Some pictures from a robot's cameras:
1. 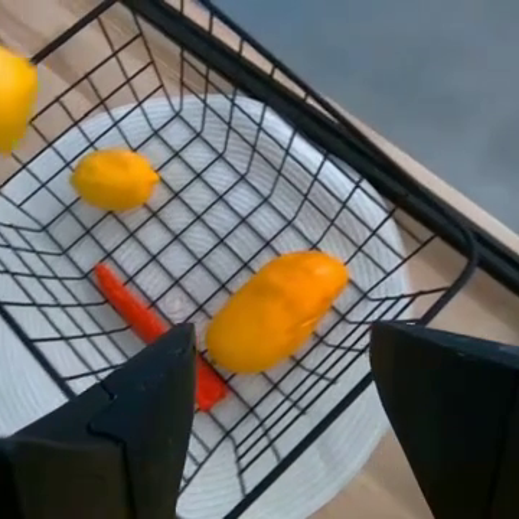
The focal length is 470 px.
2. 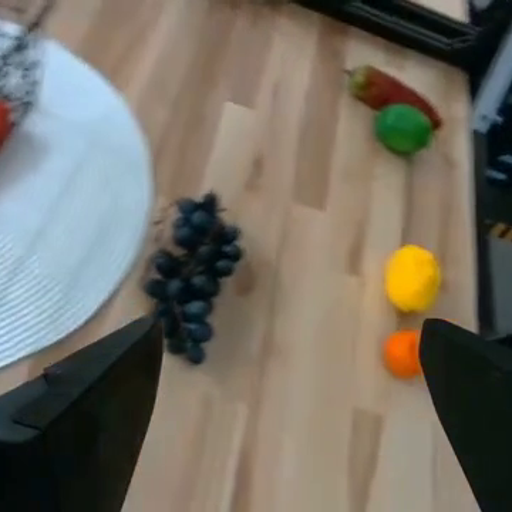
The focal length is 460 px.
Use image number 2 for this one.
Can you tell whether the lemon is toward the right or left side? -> right
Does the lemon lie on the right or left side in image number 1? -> left
